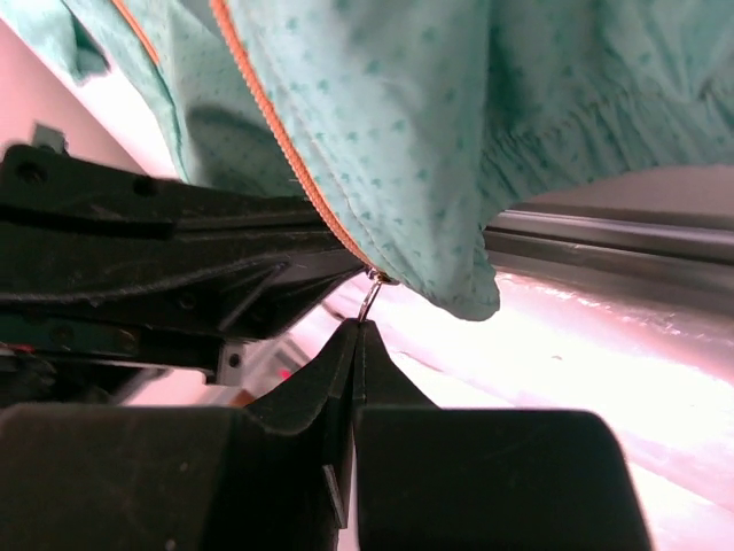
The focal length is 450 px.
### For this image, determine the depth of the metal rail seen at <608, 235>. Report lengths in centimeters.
12.7 cm

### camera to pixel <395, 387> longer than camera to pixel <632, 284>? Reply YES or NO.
NO

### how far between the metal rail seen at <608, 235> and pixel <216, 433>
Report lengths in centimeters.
12.4 cm

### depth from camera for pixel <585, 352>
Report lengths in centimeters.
17.2 cm

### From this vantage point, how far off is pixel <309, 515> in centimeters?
6.0 cm

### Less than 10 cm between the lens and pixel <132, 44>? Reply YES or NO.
NO

